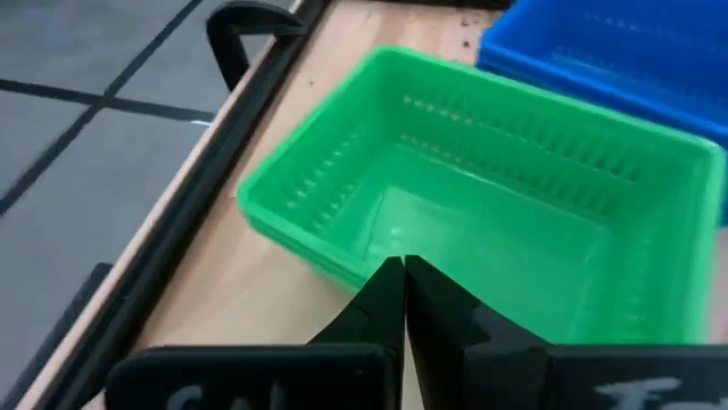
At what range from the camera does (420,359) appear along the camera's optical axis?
0.279ft

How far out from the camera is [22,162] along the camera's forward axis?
137.1 centimetres

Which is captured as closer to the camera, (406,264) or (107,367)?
(406,264)

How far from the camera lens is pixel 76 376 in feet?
0.656

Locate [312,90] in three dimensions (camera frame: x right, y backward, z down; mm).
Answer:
(-52, -346, -111)

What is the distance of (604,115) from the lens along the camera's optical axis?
15.3 cm

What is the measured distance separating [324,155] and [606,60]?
0.206 meters

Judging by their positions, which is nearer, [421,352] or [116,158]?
[421,352]

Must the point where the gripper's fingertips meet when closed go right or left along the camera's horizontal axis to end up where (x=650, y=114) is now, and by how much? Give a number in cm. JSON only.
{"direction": "right", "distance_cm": 10.7}

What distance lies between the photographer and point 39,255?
1148mm

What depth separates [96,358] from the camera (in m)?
0.203

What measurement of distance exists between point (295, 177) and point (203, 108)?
152.2cm

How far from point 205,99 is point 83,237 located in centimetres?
68.8

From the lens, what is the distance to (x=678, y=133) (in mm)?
144

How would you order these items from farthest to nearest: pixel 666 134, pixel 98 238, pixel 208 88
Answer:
pixel 208 88 → pixel 98 238 → pixel 666 134

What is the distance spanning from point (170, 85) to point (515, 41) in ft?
5.645

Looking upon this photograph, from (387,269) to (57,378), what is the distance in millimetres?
215

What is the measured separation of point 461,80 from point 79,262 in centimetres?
135.2

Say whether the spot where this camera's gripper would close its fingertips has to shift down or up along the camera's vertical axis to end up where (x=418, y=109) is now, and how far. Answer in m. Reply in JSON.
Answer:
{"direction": "up", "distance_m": 0.073}

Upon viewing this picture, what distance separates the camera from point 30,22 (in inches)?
75.85

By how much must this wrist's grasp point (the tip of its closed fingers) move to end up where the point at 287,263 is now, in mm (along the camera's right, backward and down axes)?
(-63, -134, 17)

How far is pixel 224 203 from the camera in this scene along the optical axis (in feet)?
0.906

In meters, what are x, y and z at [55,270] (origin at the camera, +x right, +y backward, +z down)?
(-0.956, -1.115, 0.188)

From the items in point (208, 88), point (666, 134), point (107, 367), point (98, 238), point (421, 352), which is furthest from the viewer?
point (208, 88)

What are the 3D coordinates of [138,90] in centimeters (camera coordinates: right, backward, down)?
(-99.0, -157.7, -51.1)

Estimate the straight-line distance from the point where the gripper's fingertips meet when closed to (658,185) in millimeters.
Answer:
128
